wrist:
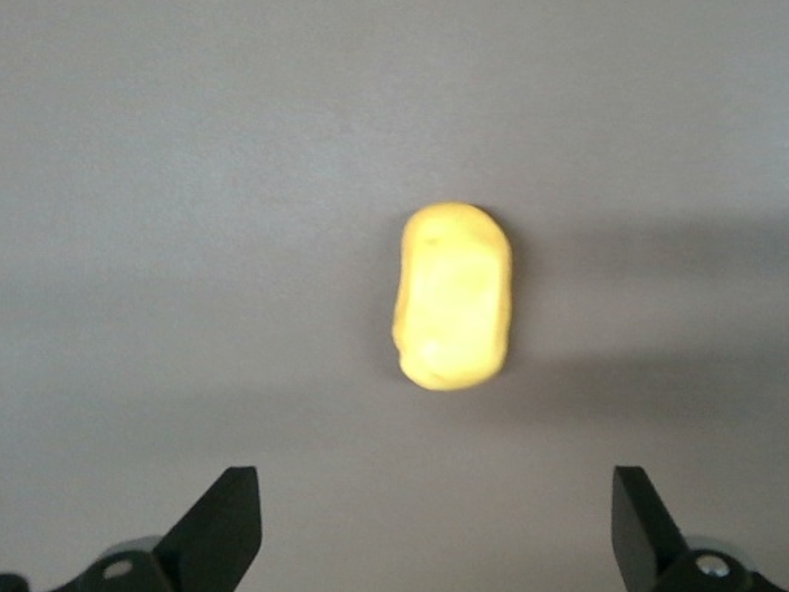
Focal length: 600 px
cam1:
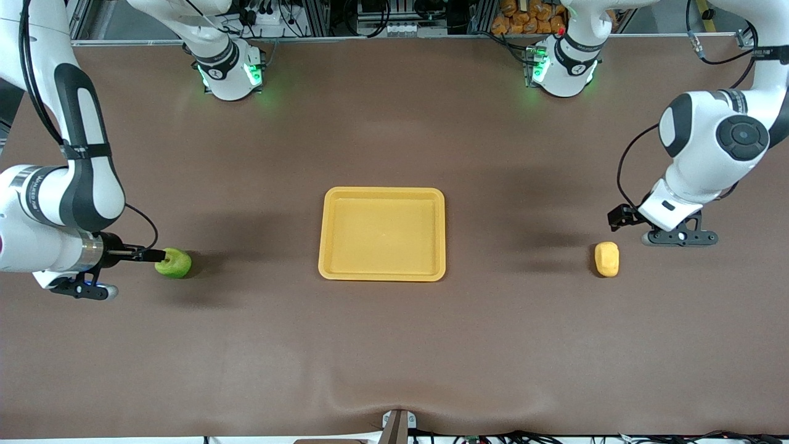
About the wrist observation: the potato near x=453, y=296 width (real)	5.3 cm.
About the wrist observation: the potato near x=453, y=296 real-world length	9.0 cm.
